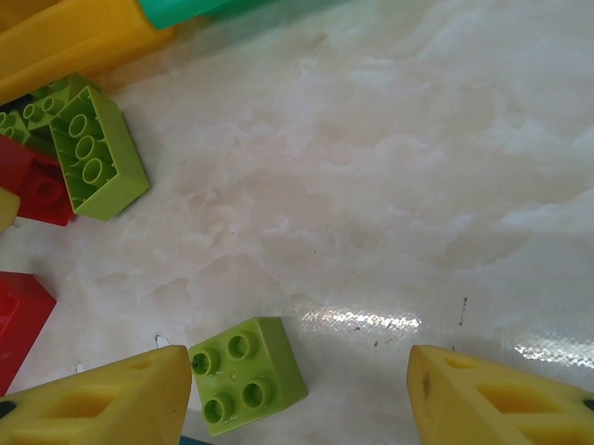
### open gripper how much for the small lime brick at (246,371), in mm?
35

### How far off is the small lime brick at (246,371) from whoever took this picture, in mm?
124

